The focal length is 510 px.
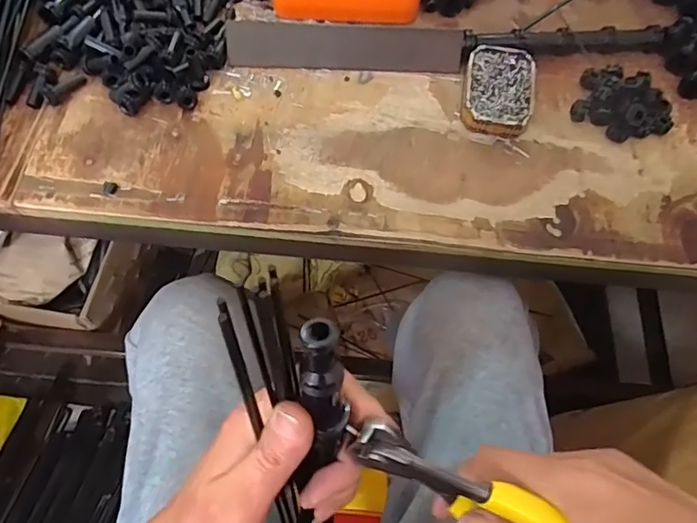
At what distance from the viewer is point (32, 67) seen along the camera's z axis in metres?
0.450

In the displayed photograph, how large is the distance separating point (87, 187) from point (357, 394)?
31.1cm

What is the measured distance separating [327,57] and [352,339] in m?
0.728

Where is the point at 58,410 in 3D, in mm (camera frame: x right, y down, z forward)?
(-567, 292, 1005)

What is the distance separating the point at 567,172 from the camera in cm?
44.6

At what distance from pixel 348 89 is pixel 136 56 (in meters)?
0.189

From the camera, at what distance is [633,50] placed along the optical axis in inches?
20.26

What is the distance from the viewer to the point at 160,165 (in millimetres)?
434

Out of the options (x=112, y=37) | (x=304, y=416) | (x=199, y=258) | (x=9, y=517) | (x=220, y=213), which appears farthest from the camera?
(x=199, y=258)

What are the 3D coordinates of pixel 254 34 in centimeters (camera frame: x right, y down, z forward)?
(-8.8, -21.1, 47.8)

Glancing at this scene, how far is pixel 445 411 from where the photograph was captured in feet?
1.462

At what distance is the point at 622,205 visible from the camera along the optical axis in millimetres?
432

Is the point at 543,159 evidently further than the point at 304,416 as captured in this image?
Yes

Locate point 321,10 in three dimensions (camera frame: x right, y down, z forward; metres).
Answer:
(-0.027, -0.246, 0.503)

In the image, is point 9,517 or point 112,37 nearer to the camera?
point 112,37

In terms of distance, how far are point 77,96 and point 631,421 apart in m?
0.724

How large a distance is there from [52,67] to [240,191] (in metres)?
0.209

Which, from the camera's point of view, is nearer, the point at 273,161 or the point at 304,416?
the point at 304,416

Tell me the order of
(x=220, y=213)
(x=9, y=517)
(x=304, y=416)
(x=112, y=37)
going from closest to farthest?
(x=304, y=416) < (x=220, y=213) < (x=112, y=37) < (x=9, y=517)

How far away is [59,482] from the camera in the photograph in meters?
0.956

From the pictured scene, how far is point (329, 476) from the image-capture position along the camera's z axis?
0.242 metres

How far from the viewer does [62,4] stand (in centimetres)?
47.6

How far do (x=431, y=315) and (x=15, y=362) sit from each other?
1.021 m
